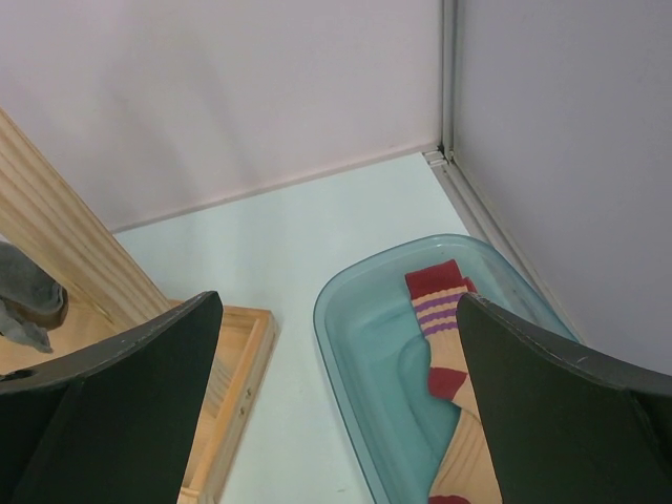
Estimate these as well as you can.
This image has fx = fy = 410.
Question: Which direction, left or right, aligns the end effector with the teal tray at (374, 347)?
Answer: Right, judging by the image.

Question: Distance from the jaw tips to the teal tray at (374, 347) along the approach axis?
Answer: Estimated 6.4 in.

